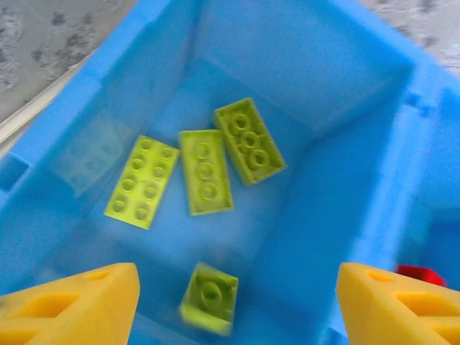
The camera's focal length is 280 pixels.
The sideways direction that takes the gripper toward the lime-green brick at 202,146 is left.
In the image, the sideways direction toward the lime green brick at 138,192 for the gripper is left.
